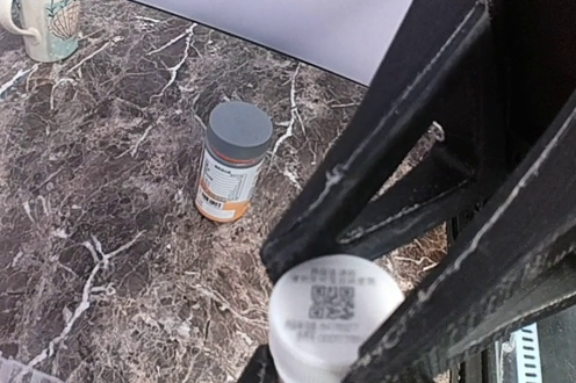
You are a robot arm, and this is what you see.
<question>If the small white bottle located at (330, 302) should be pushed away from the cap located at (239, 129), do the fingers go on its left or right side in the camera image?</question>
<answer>left</answer>
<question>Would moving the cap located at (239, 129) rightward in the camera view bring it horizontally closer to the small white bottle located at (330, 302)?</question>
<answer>yes</answer>
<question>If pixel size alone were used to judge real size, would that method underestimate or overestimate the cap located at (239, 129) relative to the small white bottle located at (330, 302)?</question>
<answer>underestimate</answer>
